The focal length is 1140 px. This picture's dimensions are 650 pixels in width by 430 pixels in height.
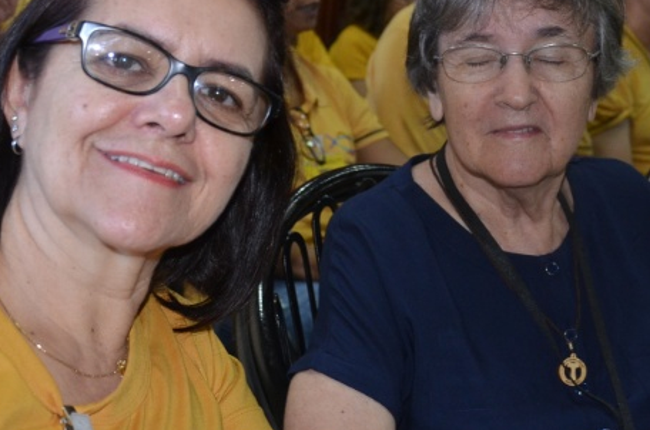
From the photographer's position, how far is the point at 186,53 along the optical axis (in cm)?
128

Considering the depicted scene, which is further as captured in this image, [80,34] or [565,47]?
[565,47]

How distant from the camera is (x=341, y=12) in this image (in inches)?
307

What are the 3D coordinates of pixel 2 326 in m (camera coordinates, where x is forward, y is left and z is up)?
(1.20, 0.34, -0.12)

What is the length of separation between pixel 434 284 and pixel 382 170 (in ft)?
1.98

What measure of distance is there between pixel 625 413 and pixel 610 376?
0.06m

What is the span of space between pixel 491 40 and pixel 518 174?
227 mm

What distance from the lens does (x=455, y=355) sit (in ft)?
5.38

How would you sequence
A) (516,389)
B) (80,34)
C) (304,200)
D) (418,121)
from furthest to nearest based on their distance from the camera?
(418,121) > (304,200) > (516,389) > (80,34)

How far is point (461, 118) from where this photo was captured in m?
1.86

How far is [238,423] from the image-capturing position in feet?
4.65

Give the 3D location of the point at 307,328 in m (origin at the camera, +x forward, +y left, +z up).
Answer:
(2.71, 0.04, -0.27)

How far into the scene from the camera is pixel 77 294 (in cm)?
129

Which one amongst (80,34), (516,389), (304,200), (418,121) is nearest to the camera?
(80,34)

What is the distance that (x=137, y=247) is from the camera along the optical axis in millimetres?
1249

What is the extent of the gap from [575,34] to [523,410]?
618 millimetres

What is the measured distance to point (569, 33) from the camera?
1.85m

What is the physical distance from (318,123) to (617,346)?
69.3 inches

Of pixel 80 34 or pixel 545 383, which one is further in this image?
pixel 545 383

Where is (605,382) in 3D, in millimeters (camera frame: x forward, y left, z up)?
(1731, -420, -251)

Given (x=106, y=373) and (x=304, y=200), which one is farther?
(x=304, y=200)

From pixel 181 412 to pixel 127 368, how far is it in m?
0.09

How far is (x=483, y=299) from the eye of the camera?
172 cm
